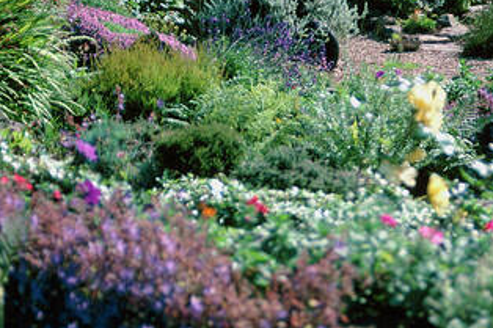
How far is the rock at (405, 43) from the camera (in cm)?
900.0
